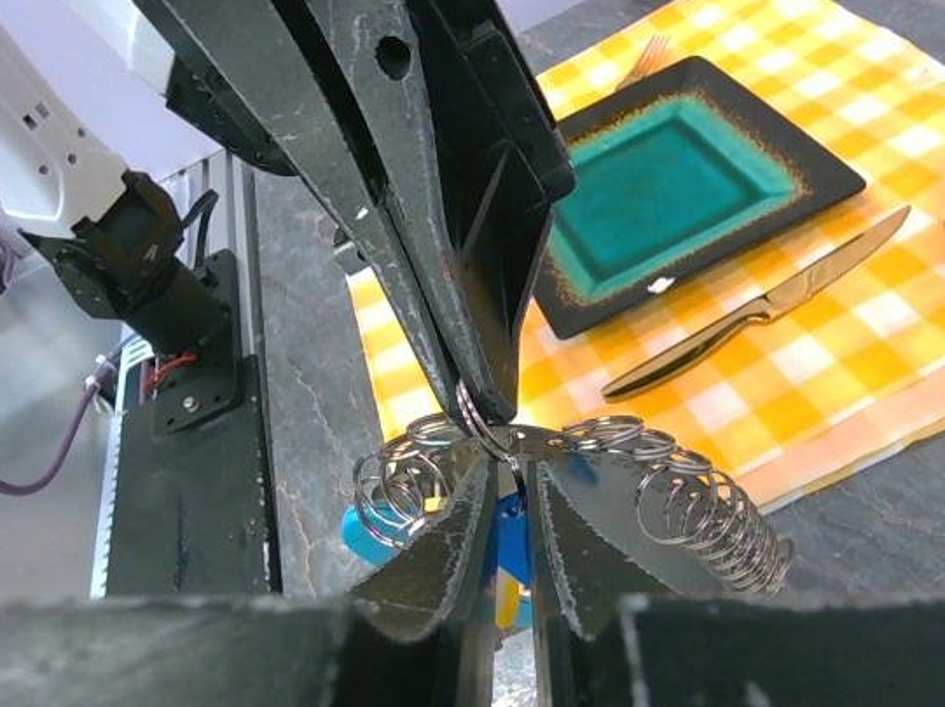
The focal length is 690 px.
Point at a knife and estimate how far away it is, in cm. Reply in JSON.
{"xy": [767, 308], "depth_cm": 39.3}
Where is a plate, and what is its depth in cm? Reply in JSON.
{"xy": [694, 171], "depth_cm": 47.0}
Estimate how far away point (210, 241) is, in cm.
65.3
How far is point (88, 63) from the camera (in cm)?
67.0
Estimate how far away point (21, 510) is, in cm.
51.0
